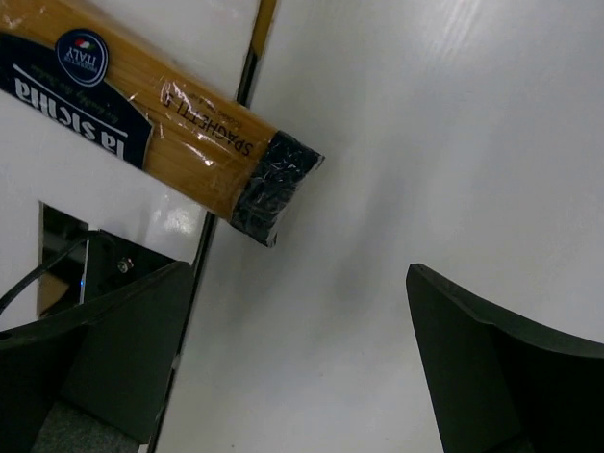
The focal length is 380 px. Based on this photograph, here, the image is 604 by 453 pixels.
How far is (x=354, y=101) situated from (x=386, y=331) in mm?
171

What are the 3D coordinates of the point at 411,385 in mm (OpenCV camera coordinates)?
(89, 129, 304)

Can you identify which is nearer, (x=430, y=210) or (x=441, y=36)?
(x=441, y=36)

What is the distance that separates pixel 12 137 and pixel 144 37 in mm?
136

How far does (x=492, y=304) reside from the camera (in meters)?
0.095

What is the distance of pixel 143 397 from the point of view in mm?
111

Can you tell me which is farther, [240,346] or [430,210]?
[240,346]

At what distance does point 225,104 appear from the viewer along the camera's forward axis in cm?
21.2

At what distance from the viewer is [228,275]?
297 mm

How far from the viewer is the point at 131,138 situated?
225mm

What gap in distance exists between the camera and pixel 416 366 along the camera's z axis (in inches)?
11.64

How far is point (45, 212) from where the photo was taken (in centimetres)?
30.2

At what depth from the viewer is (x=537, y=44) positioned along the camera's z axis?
0.648 ft

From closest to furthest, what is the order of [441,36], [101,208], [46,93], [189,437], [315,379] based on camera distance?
[441,36], [46,93], [101,208], [315,379], [189,437]

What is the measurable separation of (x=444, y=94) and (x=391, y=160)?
0.049m

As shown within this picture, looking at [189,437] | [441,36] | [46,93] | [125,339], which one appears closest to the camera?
[125,339]

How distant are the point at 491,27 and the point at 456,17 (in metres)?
0.020

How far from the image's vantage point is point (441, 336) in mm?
108

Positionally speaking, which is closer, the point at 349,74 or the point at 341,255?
the point at 349,74

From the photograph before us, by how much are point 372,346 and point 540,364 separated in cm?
24.8

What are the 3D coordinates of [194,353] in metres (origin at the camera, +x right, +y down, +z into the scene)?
(-0.095, 0.112, 0.336)

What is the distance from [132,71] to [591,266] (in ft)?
1.008

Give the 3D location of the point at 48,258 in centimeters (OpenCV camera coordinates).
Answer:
(-21.2, 2.7, 31.9)
